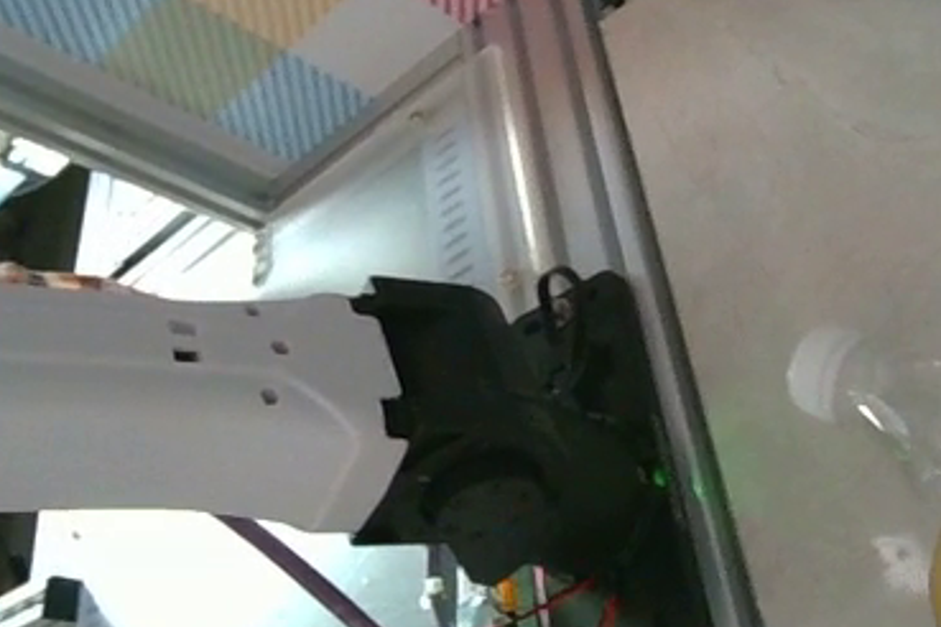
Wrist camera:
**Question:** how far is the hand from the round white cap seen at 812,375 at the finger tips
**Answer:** about 10.5 inches

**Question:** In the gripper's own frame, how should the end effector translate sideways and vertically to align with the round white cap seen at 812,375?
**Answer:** right by 4.7 inches; down by 5.2 inches

